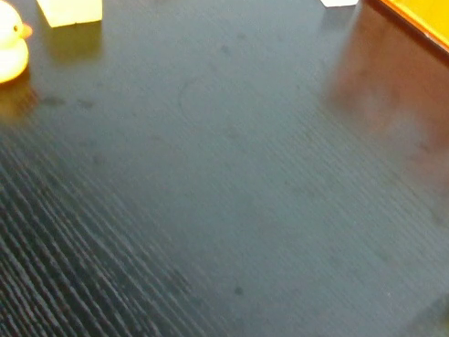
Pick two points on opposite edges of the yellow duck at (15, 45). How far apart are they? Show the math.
True size ≈ 4.1 cm
Opposite edges: (15, 10), (15, 77)
Size in pixels = 77 - 10 = 67 px
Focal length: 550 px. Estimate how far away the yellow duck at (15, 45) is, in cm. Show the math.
Distance = focal length · true size / size in pixels = 550 · 4.1 / 67 = 33.7 cm
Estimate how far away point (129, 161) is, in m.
0.335
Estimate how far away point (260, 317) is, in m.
0.299
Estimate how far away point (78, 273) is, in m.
0.288
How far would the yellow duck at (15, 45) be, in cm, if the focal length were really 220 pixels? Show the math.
Distance = focal length · true size / size in pixels = 220 · 4.1 / 67 = 13.5 cm
